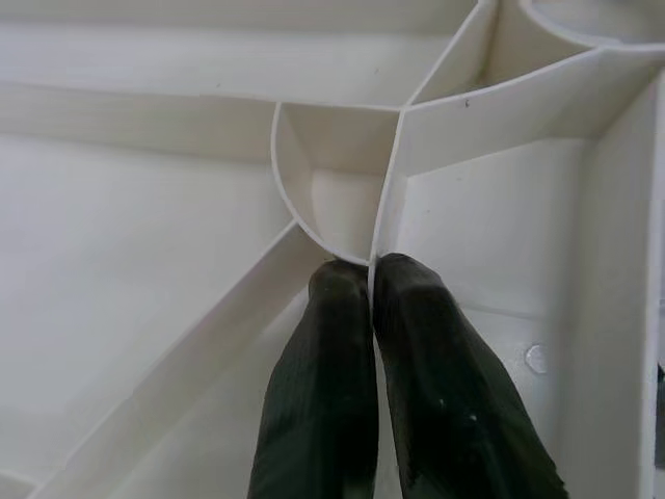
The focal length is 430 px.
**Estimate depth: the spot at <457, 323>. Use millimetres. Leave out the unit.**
66

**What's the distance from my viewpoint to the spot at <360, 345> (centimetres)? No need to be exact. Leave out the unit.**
7

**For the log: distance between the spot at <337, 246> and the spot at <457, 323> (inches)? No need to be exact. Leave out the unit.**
2

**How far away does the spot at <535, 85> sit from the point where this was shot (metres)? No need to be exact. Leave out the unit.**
0.10

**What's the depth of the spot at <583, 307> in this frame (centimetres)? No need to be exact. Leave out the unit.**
10

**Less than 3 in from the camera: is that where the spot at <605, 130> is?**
no

